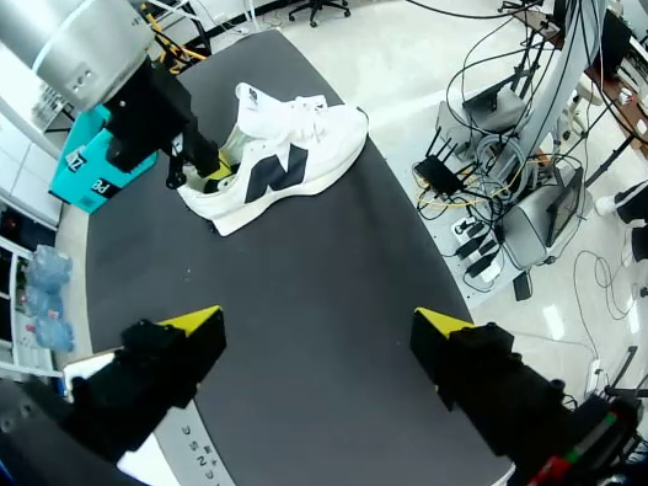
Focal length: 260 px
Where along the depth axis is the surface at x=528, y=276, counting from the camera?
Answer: 86.5 centimeters
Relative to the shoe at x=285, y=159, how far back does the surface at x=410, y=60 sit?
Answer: 113.9 centimeters
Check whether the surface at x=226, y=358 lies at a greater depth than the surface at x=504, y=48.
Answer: No
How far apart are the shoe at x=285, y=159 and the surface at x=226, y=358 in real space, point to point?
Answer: 28.7 centimeters
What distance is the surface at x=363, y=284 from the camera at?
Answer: 32.3 centimeters
